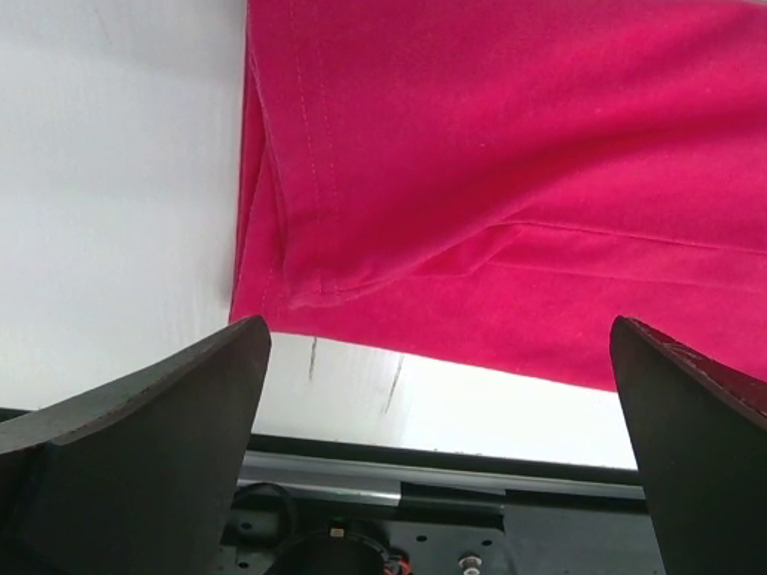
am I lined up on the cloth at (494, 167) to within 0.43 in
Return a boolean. False
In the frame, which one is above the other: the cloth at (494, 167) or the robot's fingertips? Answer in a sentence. In the frame, the cloth at (494, 167) is above the robot's fingertips.
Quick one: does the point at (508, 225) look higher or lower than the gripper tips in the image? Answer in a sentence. In the image, the point at (508, 225) appears higher than the gripper tips.
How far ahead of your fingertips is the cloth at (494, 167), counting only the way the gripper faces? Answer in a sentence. Projected onto the approach axis, the distance from the fingertips to the cloth at (494, 167) comes to 7.8 cm.
